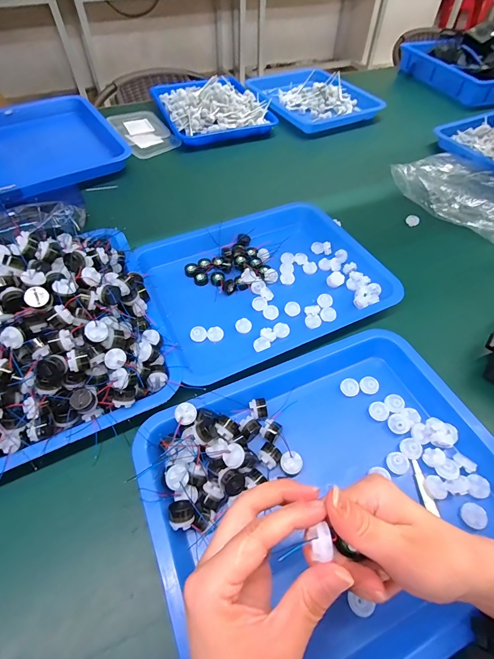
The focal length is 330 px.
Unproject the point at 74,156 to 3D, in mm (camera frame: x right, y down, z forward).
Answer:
(-402, -405, 777)

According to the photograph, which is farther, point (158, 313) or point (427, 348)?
point (427, 348)

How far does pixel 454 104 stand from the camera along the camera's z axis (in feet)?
3.10

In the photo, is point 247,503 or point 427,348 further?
point 427,348

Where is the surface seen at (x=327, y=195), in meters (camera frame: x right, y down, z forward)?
(0.214, -0.358, 0.889)

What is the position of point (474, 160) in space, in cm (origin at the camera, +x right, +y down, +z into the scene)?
(47.1, -35.0, 69.0)

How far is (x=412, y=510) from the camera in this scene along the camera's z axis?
19.7 centimetres

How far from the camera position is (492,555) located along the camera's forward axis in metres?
0.20

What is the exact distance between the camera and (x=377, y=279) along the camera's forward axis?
47.2 cm

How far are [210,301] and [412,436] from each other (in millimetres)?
297

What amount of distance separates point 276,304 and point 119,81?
104.6 centimetres

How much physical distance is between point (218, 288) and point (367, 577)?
14.26 inches

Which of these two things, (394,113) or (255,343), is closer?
(255,343)

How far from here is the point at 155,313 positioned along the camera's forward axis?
1.370ft

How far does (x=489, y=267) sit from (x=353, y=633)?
0.54 m

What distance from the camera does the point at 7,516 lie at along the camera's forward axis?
309 millimetres

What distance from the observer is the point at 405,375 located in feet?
1.29

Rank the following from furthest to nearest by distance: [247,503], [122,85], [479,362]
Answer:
[122,85] → [479,362] → [247,503]

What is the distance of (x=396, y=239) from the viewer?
1.936 ft

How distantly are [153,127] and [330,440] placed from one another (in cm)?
79.5

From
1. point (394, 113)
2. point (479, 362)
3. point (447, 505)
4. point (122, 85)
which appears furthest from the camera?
point (122, 85)

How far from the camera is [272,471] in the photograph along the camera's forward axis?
332 mm
